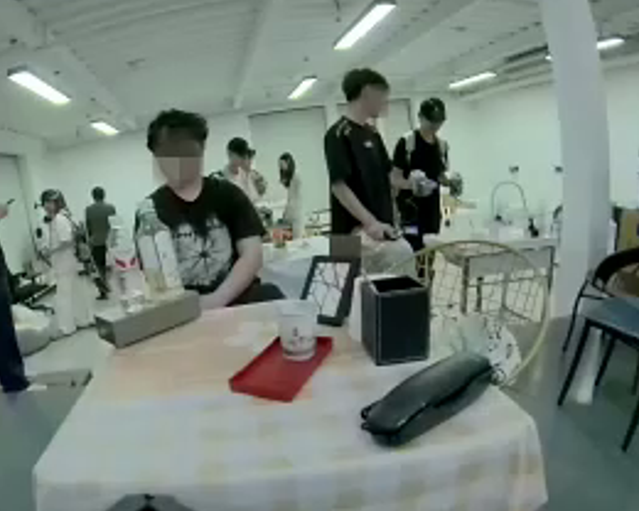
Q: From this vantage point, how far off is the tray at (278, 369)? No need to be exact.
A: 0.6 m
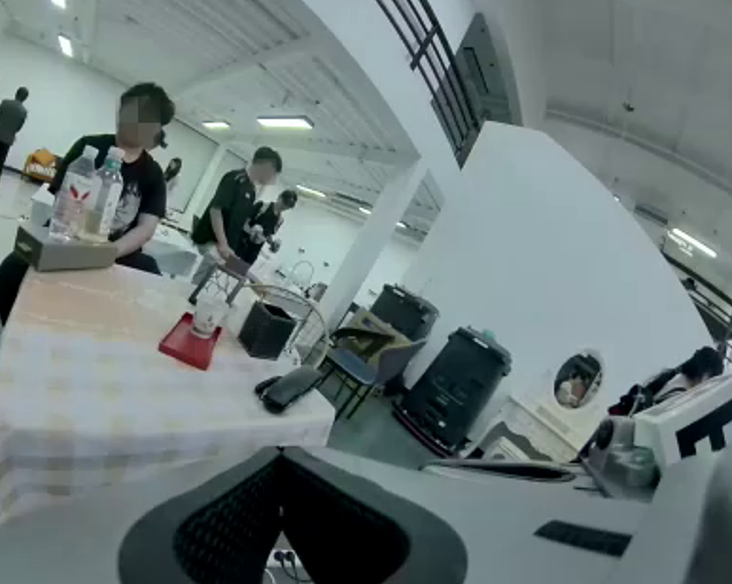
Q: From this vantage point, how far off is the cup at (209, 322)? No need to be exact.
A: 0.5 m
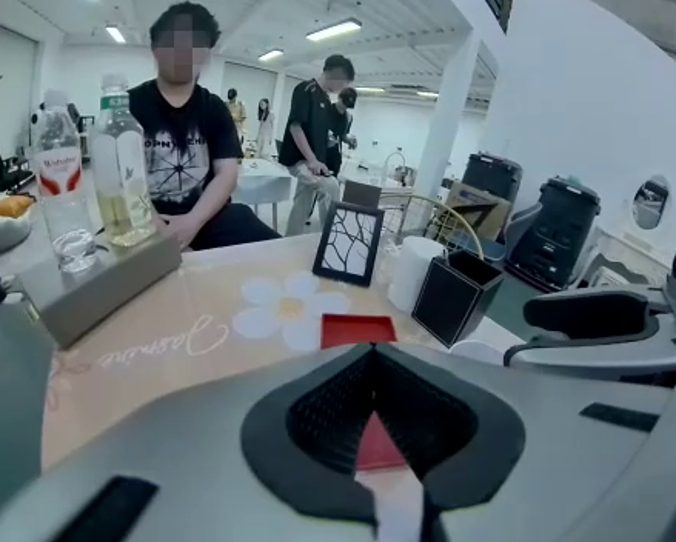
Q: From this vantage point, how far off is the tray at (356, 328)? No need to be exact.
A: 0.3 m
